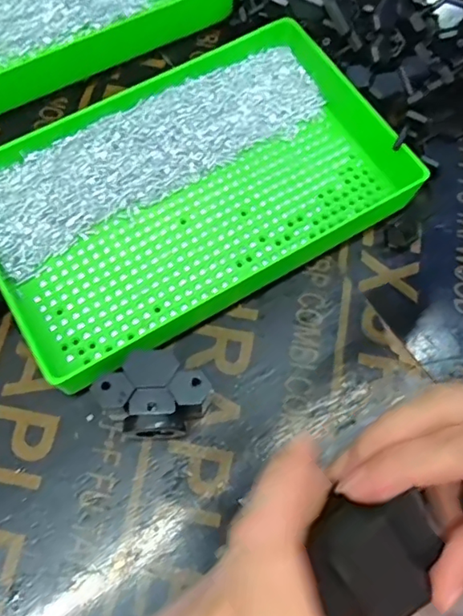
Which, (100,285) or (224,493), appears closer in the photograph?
(224,493)

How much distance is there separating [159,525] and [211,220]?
7.04 inches

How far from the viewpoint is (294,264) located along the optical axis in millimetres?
333

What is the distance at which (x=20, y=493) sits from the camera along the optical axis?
282 millimetres

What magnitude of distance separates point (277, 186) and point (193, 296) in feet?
0.306

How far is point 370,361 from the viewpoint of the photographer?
318 mm

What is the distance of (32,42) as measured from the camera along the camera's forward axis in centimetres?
37.7

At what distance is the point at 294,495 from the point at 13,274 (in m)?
0.211

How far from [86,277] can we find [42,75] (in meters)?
0.162

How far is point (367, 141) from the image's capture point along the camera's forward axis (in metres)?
0.350

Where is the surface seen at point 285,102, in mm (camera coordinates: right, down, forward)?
(35, -136, 361)

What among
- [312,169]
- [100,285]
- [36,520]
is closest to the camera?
[36,520]

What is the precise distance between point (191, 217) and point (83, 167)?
0.238ft

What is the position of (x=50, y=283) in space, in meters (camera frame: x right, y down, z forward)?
(-0.106, -0.014, 0.315)

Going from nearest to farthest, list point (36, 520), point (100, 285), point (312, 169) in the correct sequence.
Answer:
point (36, 520), point (100, 285), point (312, 169)

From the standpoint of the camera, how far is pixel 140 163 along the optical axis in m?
0.336

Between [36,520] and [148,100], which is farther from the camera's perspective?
[148,100]

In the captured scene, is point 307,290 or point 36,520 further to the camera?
point 307,290

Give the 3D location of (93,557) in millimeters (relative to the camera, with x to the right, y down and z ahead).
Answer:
(-71, 128, 271)

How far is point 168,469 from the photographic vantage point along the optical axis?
29.0cm

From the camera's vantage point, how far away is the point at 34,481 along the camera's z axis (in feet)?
0.929

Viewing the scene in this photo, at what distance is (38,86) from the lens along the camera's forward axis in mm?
376
